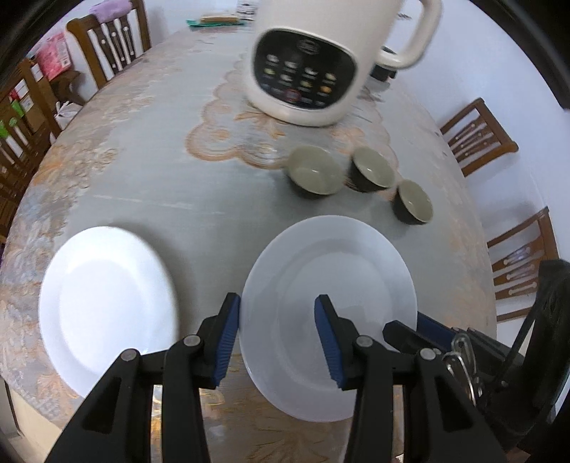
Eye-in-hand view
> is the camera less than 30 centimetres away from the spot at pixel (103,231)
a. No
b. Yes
b
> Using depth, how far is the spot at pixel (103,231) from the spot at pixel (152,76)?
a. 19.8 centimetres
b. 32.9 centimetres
b
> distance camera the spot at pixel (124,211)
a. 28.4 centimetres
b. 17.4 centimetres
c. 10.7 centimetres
b
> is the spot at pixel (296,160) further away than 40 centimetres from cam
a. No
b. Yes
a
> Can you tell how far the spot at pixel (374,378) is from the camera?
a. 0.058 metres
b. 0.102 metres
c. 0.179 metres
a
